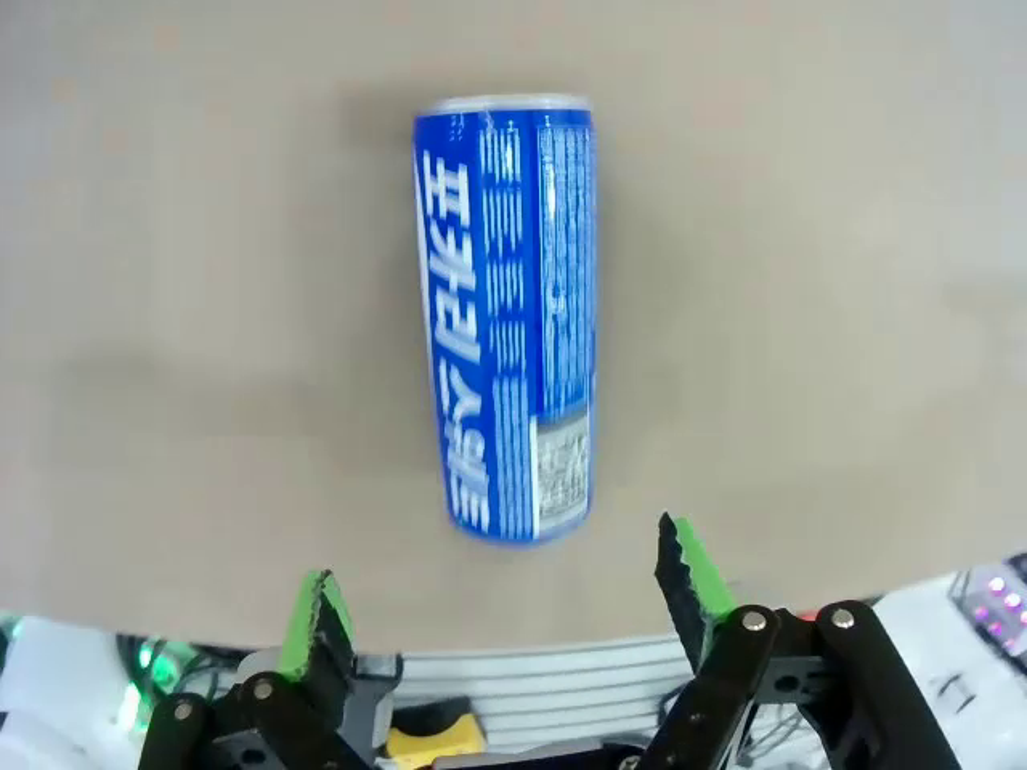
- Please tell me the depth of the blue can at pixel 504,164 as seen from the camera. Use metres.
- 0.136 m.
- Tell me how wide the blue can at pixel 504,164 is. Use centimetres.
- roughly 5.0 cm
